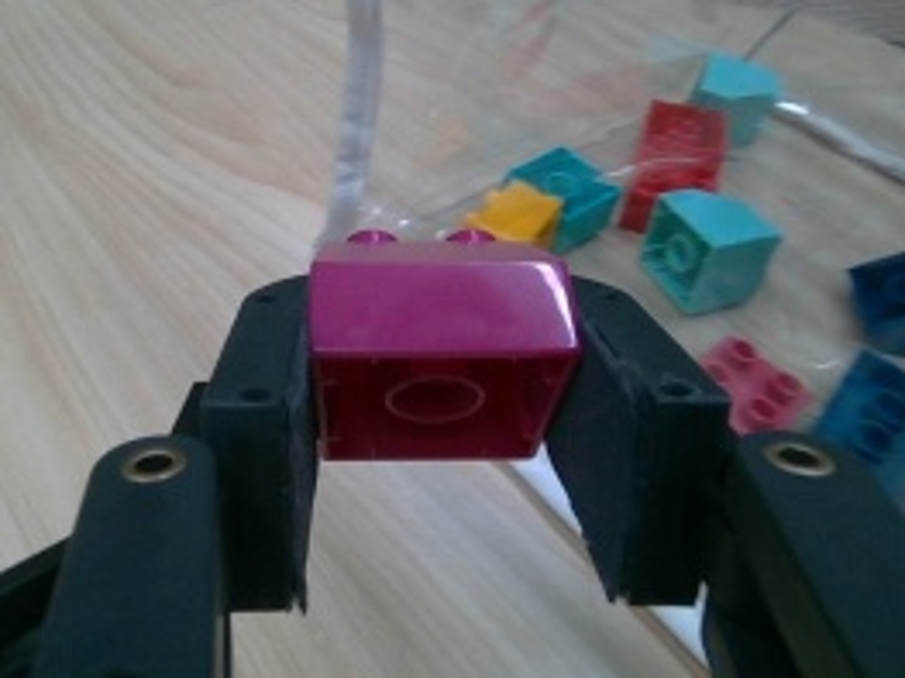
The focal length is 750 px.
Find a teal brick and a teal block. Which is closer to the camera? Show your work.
Teal brick: at (738, 87), depth ≈ 31.5 cm
Teal block: at (707, 249), depth ≈ 24.9 cm
Depths: 24.9 < 31.5
Closer to the camera: teal block
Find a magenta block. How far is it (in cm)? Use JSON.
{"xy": [445, 335], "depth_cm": 8.9}
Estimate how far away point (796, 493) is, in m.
0.063
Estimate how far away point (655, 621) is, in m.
0.192
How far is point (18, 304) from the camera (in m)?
0.254
